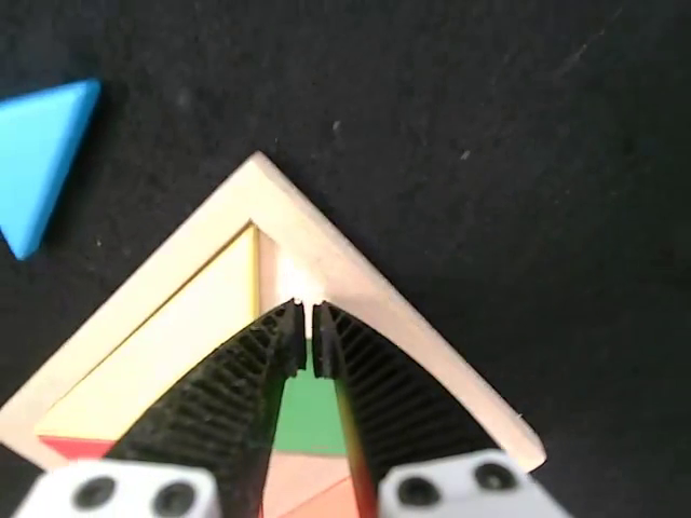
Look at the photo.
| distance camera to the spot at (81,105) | 0.11 meters. |
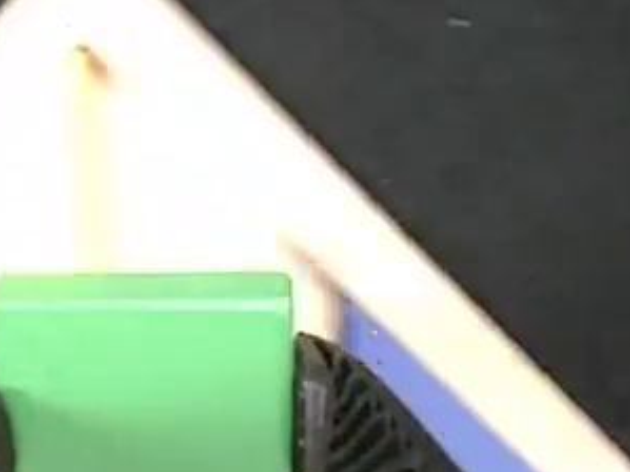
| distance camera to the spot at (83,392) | 0.12 meters. |
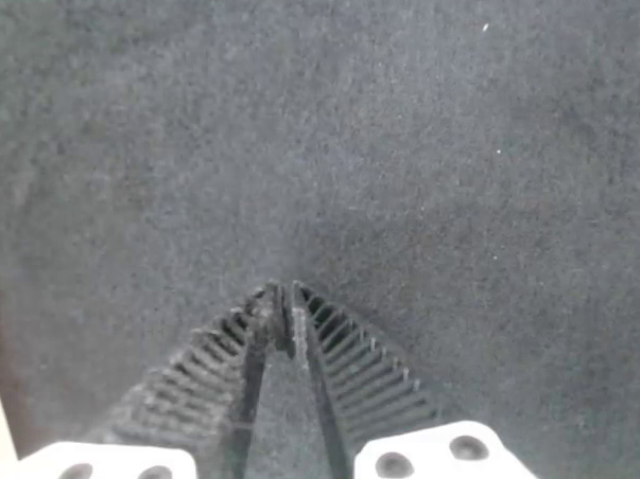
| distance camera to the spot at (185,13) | 0.12 meters. |
